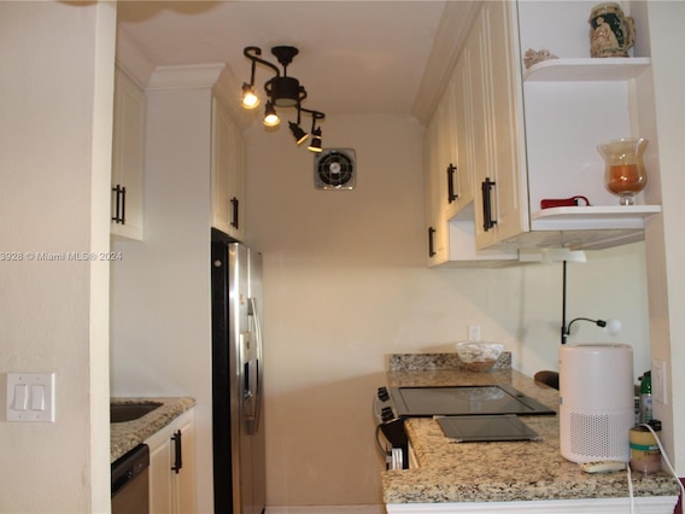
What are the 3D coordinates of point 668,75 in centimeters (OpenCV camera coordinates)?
(86, -48, 138)

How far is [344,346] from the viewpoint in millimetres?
3372

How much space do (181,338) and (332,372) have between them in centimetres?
108

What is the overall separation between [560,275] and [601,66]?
2.06 meters

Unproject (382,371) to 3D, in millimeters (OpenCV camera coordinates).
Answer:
(257, 725, 3361)

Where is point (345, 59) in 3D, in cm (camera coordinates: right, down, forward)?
(2, -99, 266)

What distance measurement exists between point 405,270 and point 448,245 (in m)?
0.74

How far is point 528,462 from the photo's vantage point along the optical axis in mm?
1479

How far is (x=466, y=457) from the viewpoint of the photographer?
1543 mm

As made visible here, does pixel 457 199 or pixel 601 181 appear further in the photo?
pixel 457 199

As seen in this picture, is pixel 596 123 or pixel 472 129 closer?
pixel 596 123

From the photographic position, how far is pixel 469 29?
2.11 metres

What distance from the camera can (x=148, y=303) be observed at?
8.73 ft

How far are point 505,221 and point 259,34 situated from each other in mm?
1427

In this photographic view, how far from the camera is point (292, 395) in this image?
3349 millimetres

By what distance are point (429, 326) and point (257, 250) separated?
1.21m

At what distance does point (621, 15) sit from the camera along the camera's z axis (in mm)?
1430

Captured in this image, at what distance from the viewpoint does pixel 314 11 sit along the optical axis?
2.18m

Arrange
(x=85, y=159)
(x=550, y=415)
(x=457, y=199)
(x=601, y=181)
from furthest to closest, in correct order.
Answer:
(x=457, y=199) → (x=550, y=415) → (x=601, y=181) → (x=85, y=159)

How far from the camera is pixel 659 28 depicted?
140 centimetres

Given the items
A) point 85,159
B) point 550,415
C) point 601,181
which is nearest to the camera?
point 85,159

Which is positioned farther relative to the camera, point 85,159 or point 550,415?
point 550,415

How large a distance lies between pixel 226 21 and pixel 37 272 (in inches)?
58.7
